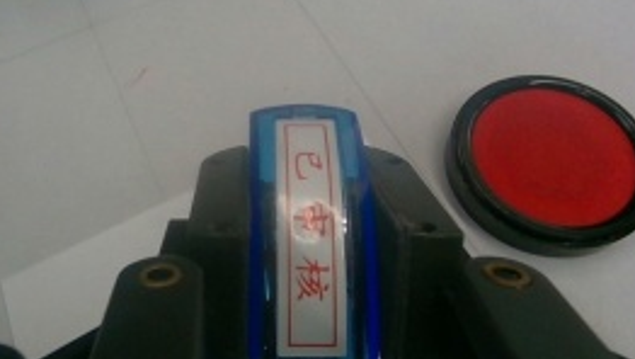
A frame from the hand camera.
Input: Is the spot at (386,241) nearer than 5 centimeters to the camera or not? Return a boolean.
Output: False
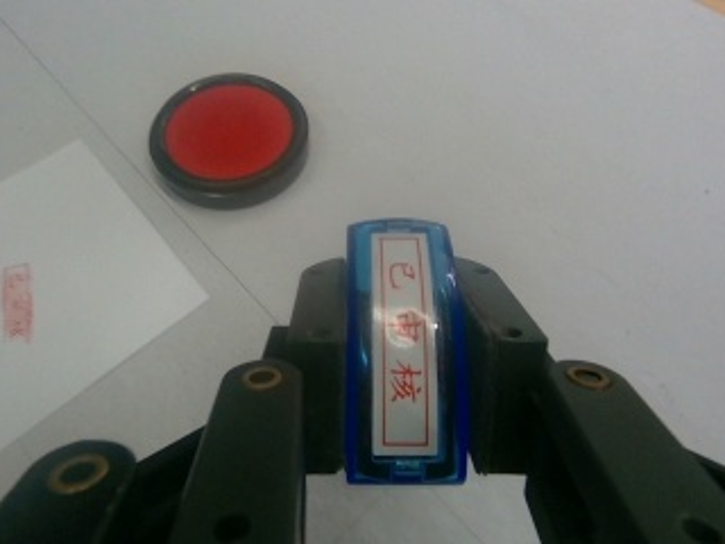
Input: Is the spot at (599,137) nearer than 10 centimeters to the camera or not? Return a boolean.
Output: False
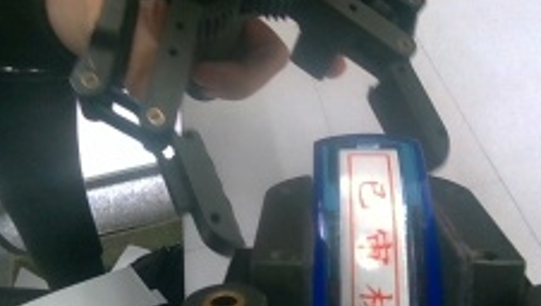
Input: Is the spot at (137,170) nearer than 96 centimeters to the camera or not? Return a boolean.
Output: False
